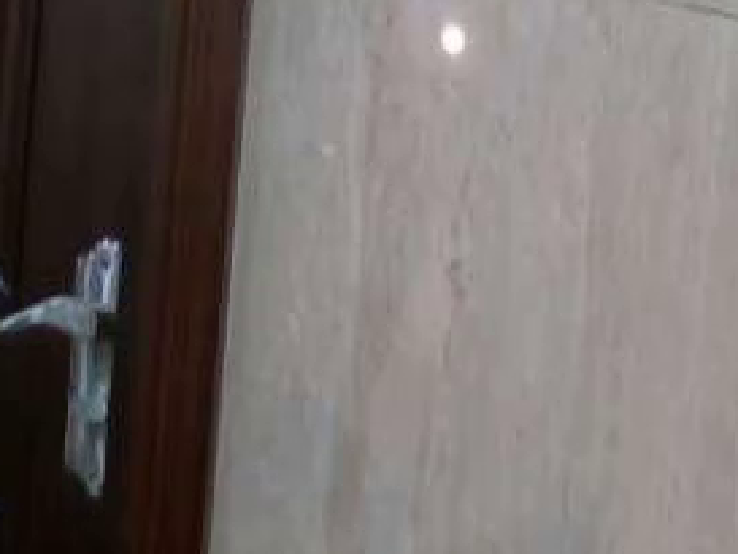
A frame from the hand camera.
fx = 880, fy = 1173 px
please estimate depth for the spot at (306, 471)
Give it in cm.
It's roughly 59.9cm from the lens.

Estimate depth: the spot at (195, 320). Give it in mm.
I'd estimate 599mm.

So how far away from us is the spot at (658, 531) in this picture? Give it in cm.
Roughly 56.4cm.

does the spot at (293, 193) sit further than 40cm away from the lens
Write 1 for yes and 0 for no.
1

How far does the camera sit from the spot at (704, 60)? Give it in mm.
Its depth is about 570mm.

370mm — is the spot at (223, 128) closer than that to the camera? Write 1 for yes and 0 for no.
0

